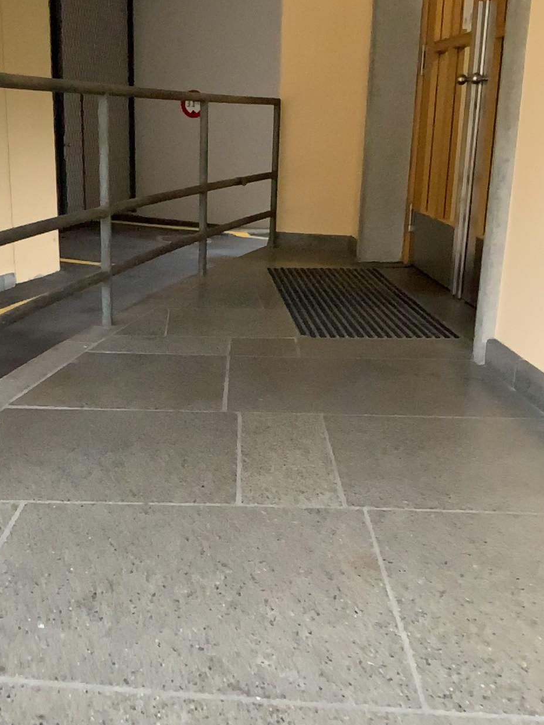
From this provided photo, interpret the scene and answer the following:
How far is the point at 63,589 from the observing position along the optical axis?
1673 millimetres

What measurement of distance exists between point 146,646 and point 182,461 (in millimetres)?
836

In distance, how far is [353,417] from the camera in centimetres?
270

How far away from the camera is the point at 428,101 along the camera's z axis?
485 cm

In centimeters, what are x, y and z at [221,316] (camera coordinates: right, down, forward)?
(-21, -20, 397)

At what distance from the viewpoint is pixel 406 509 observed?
2.07 meters

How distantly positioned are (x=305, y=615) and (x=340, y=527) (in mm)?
375

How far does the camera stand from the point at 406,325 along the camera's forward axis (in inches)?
154

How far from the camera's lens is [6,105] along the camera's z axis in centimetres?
289

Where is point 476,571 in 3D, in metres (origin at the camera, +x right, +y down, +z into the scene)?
(0.39, 0.40, 1.79)

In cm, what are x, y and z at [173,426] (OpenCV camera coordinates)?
(-27, 18, 257)

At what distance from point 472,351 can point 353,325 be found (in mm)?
612

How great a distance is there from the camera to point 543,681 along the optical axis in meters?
1.45

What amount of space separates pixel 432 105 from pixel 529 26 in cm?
176

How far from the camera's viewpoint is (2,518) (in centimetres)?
195

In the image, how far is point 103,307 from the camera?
359 cm
